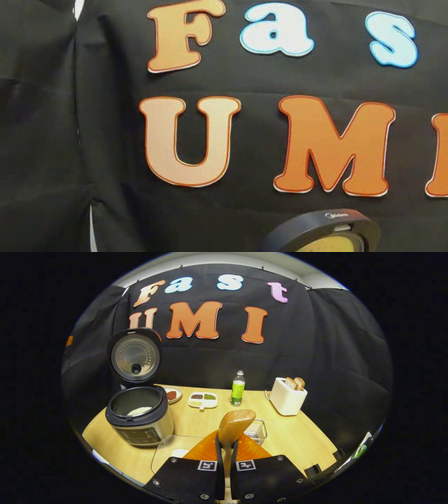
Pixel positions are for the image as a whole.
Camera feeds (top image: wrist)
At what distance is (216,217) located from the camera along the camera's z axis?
2.792 feet

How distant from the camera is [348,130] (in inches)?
30.51

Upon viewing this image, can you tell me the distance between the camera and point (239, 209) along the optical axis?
0.831 m

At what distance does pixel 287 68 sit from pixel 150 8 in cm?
57.0

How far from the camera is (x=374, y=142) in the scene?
76.0cm

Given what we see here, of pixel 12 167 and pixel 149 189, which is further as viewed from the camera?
pixel 149 189

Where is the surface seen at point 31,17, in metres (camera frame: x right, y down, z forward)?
(-0.632, -0.459, 0.723)

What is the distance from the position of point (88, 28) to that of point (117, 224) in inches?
36.73

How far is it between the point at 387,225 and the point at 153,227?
2.697 ft

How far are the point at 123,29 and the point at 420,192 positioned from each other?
122.6cm

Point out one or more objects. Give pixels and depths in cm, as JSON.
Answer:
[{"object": "open rice cooker", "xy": [327, 217], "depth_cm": 33.8}]

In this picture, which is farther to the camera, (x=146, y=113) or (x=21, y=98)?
(x=146, y=113)

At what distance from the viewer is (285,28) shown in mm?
865

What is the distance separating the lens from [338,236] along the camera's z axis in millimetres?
350

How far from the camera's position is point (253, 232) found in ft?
2.677

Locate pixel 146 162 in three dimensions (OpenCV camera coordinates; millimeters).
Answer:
(-268, 142, 922)

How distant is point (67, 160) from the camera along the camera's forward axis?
0.860 metres

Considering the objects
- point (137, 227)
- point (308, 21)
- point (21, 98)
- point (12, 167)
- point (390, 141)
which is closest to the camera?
point (12, 167)
